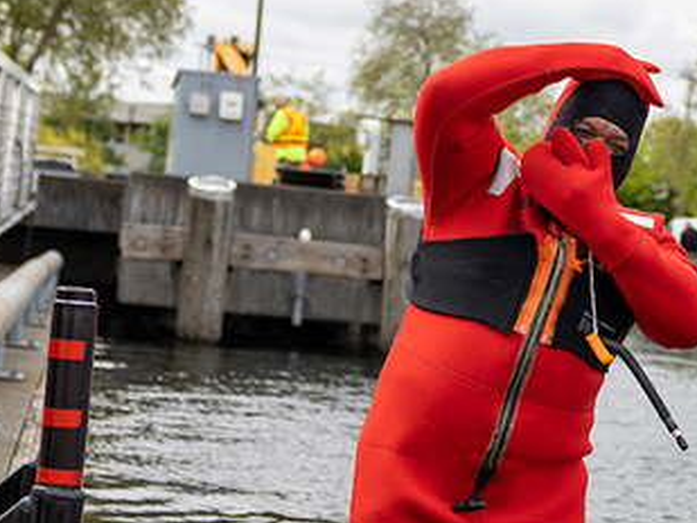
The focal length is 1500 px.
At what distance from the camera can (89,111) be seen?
46.2 metres

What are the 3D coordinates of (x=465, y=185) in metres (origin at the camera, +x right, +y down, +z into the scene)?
(0.28, -0.18, 3.64)

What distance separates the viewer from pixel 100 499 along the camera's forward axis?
8.23 meters

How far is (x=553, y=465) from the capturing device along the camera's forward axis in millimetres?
3536

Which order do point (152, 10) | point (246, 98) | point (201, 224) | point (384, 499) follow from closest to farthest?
point (384, 499) → point (201, 224) → point (246, 98) → point (152, 10)

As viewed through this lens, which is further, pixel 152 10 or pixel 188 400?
pixel 152 10

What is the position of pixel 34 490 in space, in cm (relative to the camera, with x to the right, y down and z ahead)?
(-62, 46, 310)

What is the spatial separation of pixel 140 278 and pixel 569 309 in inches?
563

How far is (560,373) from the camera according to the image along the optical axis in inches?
138

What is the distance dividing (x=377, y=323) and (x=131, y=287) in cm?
283

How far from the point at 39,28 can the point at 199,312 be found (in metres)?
23.7

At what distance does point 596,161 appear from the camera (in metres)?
3.52

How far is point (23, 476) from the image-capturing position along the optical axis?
3837 millimetres

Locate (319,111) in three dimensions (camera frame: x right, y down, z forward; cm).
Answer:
(-128, -683, 6913)

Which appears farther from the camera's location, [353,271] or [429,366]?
[353,271]

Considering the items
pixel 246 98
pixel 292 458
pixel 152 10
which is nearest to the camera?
pixel 292 458

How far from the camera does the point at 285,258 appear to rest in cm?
1746

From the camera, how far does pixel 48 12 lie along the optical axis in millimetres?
38979

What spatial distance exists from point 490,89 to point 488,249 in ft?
1.32

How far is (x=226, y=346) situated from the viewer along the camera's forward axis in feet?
59.9

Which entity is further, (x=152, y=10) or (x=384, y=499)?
(x=152, y=10)

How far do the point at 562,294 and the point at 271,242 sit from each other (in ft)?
45.8

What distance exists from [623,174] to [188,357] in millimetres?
13012
